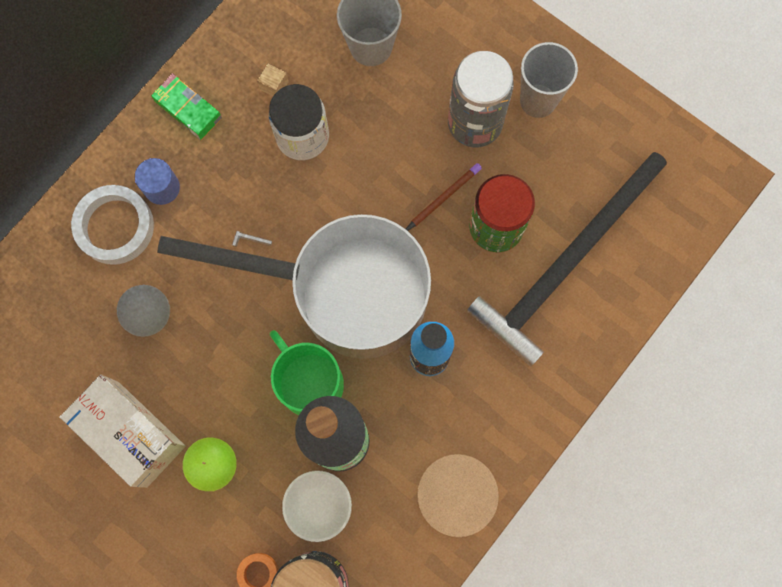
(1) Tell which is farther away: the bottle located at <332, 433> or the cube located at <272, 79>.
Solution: The cube
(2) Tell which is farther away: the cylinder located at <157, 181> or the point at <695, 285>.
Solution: The point at <695, 285>
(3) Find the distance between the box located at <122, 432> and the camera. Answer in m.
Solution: Around 1.15 metres
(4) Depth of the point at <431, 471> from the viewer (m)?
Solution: Around 1.21 metres
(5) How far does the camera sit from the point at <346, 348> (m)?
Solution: Around 1.16 metres
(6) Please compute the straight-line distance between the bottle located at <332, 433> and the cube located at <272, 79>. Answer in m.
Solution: Around 0.57 metres
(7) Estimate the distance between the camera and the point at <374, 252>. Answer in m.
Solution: Around 1.28 metres
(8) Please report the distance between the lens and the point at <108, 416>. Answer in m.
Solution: Around 1.16 metres
